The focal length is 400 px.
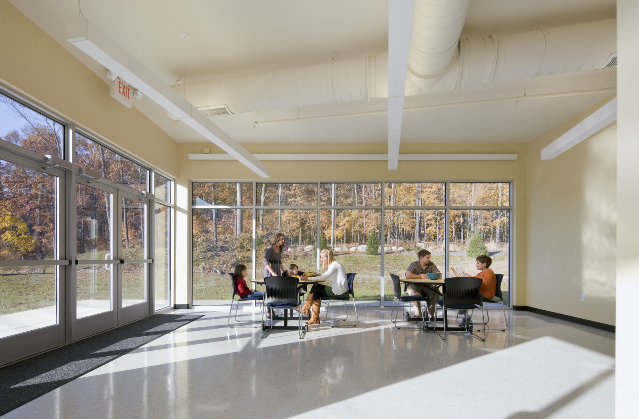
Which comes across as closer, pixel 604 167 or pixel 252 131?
pixel 604 167

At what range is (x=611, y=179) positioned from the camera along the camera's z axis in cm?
646

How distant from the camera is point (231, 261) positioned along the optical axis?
367 inches

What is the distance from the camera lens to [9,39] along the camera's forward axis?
4.16m

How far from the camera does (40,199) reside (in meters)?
4.88

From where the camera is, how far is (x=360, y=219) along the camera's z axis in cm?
934

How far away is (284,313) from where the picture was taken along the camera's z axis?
22.7 feet

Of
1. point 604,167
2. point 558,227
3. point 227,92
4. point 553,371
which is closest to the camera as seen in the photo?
point 553,371

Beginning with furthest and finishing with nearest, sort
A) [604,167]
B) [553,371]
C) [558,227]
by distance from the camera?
[558,227], [604,167], [553,371]

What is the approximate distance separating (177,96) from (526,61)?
12.4ft

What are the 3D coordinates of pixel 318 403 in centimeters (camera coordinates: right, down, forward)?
(-1, 165, 343)

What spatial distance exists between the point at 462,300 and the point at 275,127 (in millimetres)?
4785

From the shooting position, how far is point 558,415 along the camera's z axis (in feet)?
10.6

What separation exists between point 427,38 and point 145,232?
21.2 ft

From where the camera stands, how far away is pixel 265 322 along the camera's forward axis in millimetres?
7074

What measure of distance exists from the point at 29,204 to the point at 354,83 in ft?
13.5

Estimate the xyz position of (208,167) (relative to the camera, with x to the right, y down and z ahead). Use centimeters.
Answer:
(-256, -98, 929)

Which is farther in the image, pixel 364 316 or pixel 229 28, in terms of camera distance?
pixel 364 316

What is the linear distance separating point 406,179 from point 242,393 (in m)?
6.66

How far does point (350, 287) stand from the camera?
284 inches

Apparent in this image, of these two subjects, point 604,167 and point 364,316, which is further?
point 364,316

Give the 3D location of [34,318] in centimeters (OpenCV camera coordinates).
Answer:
(-335, 128, 473)

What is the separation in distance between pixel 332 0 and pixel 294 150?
5382 millimetres
